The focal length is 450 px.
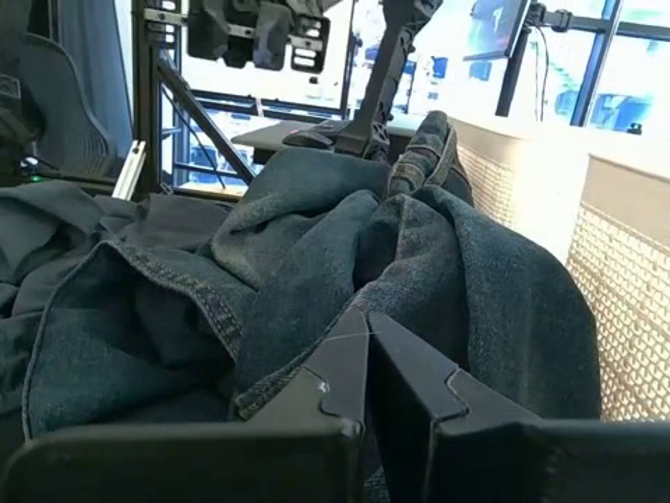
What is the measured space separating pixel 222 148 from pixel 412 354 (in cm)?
72.1

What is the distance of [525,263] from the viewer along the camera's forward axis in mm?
153

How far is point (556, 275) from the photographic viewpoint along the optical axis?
153 mm

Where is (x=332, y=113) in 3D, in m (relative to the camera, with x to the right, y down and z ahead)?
(-0.016, -1.024, 3.390)

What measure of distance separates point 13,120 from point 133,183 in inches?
10.49

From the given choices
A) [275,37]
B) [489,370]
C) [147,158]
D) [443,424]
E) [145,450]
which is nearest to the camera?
[145,450]

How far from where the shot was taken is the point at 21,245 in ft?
0.922

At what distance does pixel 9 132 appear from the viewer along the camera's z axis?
2.565 ft

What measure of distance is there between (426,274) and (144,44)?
28.81 inches

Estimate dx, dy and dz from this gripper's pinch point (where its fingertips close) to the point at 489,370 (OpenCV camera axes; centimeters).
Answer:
(3.6, 1.6, 2.3)

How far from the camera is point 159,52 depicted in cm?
71.7

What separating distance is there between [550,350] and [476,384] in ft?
0.298

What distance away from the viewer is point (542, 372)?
0.474ft

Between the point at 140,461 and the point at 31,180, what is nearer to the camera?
the point at 140,461

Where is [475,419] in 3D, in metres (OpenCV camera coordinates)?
(0.018, 0.022, 0.059)

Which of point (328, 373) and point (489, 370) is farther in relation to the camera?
point (489, 370)

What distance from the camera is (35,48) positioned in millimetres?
1718

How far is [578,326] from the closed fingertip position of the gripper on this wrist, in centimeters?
8.2

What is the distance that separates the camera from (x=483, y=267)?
0.479 feet

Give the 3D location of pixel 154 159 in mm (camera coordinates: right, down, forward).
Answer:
(-308, -156, 768)

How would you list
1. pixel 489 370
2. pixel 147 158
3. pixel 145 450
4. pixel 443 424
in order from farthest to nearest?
pixel 147 158 > pixel 489 370 > pixel 443 424 > pixel 145 450

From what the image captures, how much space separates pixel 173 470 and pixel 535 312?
13.7 centimetres

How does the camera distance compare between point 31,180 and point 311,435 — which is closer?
point 311,435

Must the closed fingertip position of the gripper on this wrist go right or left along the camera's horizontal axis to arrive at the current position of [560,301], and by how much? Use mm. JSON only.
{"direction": "right", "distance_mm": 66}

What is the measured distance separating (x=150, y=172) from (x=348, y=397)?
791 millimetres

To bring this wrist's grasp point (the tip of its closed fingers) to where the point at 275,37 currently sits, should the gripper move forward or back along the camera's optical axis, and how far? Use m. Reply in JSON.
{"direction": "forward", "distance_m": 0.318}

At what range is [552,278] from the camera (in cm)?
15.3
